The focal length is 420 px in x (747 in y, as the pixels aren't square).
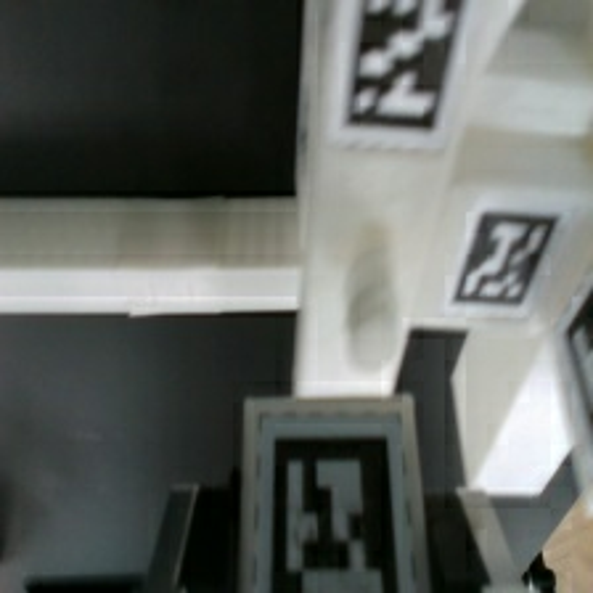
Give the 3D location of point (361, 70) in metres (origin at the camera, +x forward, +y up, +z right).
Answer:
(0.087, 0.026, 0.013)

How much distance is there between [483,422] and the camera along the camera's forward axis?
0.164m

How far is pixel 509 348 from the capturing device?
0.481ft

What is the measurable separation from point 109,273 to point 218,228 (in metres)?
0.057

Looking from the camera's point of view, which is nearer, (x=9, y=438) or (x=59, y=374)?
(x=59, y=374)

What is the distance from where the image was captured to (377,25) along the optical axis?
8.3 centimetres

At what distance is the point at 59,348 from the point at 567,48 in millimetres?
315

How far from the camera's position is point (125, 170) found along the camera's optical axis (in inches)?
8.97

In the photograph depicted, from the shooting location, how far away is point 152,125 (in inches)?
8.46

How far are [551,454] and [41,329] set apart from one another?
0.305 meters

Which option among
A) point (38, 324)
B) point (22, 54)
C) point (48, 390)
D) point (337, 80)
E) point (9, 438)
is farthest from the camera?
point (9, 438)

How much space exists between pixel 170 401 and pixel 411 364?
18.8 centimetres

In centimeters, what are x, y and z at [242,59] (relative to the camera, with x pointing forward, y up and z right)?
(19.8, 6.2, -2.8)

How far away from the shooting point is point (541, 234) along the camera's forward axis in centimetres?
10.9

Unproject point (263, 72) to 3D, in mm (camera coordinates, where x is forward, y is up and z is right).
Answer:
(201, 59, -18)

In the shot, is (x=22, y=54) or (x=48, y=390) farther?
(x=48, y=390)

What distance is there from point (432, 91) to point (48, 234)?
21.2 centimetres

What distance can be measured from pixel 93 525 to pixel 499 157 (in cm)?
46.2

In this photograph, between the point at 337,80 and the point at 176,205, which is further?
the point at 176,205

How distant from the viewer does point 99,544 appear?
46.9 cm

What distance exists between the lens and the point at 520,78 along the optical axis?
0.099m

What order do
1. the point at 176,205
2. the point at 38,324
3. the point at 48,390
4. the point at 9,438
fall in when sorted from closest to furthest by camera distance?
the point at 176,205, the point at 38,324, the point at 48,390, the point at 9,438

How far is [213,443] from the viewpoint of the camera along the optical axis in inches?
14.39
